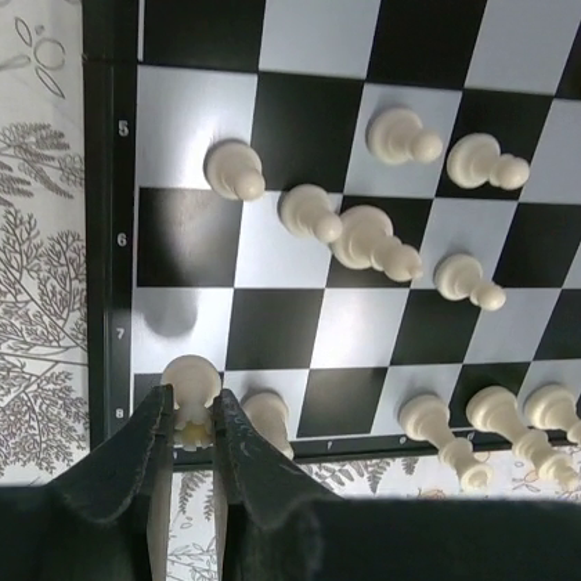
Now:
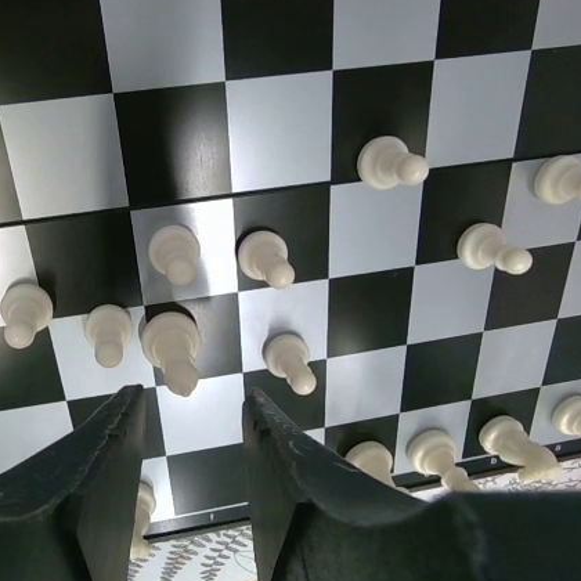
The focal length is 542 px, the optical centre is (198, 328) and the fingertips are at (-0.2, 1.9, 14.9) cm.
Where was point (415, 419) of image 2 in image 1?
[542, 371]
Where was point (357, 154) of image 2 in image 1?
out of view
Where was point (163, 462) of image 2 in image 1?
[304, 376]
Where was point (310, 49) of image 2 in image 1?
out of view
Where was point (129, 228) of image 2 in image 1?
[357, 103]
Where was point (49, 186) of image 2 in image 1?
[296, 38]
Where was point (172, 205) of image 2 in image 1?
[405, 86]
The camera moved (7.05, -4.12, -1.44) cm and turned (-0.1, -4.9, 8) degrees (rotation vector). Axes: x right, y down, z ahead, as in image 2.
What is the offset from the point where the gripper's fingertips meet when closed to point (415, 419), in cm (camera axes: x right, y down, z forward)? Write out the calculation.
In image 1: (542, 371)
Lens distortion: small
Corrected for the turn = (542, 371) rotated by (0.1, 4.9, -8) degrees = (614, 318)
Parallax in x = 614 - 415 = 199 px
Pixels from centre = 614 - 198 = 416 px
Depth = (focal length * move right - pixels from centre * move ahead) / parallax = (542 * 7.05 - 416 * (-1.44)) / 199 = (3821.1 - (-599.04)) / 199 = 4420.14 / 199 = 22.2 cm
Right of the camera = (x - centre x) * depth / focal length = (415 - 198) * 22.2 / 542 = 8.9 cm
Down from the camera = (y - centre y) * depth / focal length = (419 - 328) * 22.2 / 542 = 3.7 cm
Offset = (right, down, depth) - fingertips = (8.9, 3.7, 22.2) - (-0.2, 1.9, 14.9) = (9.1, 1.8, 7.3) cm
Is that point where the fingertips would close? no
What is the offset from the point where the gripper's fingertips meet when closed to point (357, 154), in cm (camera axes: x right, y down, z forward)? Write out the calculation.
In image 1: out of view, so can't triangulate
Estimated depth ~ 16.7 cm
Right of the camera = (x - centre x) * depth / focal length = (357 - 198) * 16.7 / 542 = 4.9 cm
Down from the camera = (y - centre y) * depth / focal length = (154 - 328) * 16.7 / 542 = -5.4 cm
Offset = (right, down, depth) - fingertips = (4.9, -5.4, 16.7) - (-0.2, 1.9, 14.9) = (5.1, -7.3, 1.8) cm
Is that point where the fingertips would close? no
